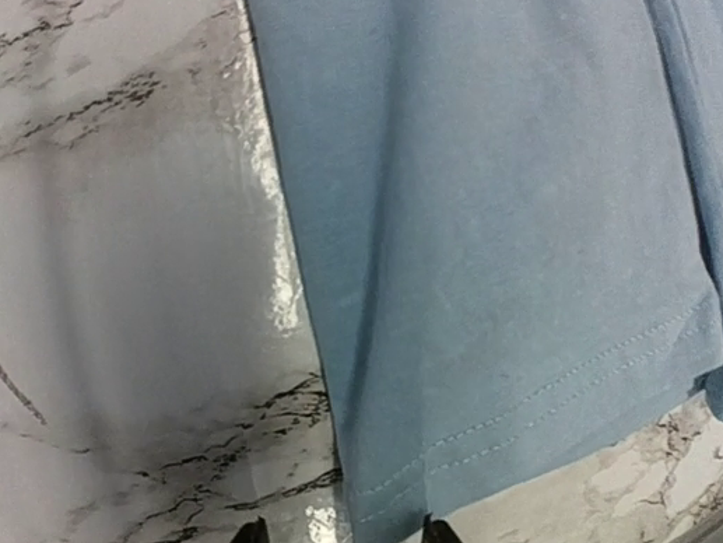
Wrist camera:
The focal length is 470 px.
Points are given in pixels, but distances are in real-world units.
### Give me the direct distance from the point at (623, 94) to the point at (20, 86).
Approx. 0.15 m.

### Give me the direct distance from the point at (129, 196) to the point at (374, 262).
Approx. 0.05 m.

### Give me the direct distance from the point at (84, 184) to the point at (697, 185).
Approx. 0.17 m.

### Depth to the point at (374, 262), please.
Approx. 0.10 m.

